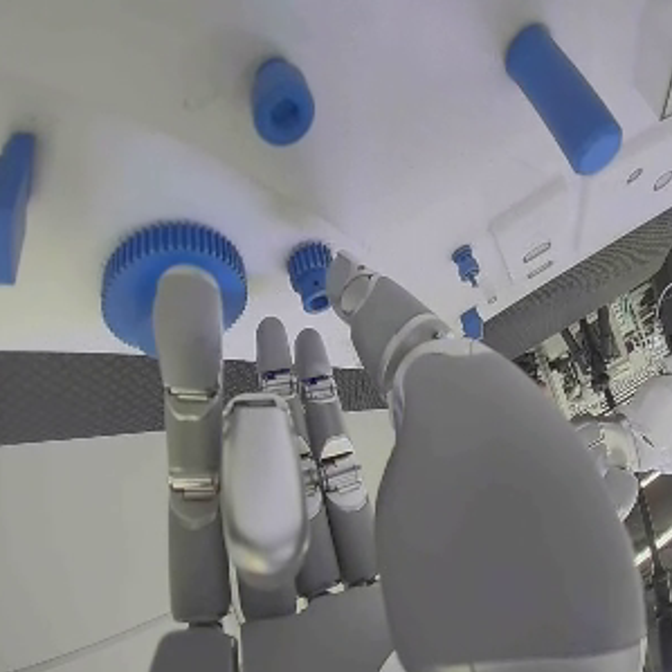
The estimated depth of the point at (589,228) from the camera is 192 mm.
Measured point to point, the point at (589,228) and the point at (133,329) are 312 mm apart.
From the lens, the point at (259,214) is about 121 mm away.
